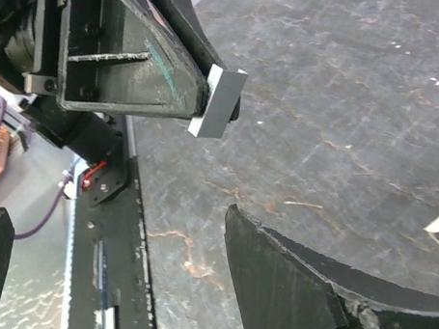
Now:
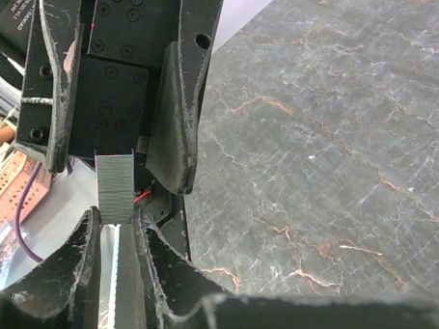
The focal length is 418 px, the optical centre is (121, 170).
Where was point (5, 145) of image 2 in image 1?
out of view
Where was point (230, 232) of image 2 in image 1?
[183, 196]
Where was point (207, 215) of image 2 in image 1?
[161, 183]
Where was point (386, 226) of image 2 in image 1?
[326, 181]
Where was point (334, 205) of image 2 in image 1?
[280, 165]
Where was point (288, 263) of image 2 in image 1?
hidden
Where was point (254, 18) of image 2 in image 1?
out of view
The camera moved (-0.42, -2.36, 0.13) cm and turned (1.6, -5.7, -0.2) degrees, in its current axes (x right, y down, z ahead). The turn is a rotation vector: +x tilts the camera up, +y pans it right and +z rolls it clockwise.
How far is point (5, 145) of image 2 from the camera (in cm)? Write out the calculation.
In image 1: out of view, so can't triangulate
Estimated depth ≈ 147.8 cm
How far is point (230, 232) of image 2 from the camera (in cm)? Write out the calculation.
In image 1: (183, 196)
Lens distortion: small
Without the rotation = (183, 196) rotated by (-1.6, 5.7, 0.2) degrees = (226, 209)
Disparity in y = 209 − 232 = -23 px
Pixels from centre = 209 − 170 = 39 px
Depth = (focal length × move down − pixels from centre × move ahead) ÷ disparity = (418 × (-2.36) − 39 × 0.13) ÷ (-23) = (-986.48 − 5.07) ÷ (-23) = -991.55 ÷ (-23) = 43.1 cm
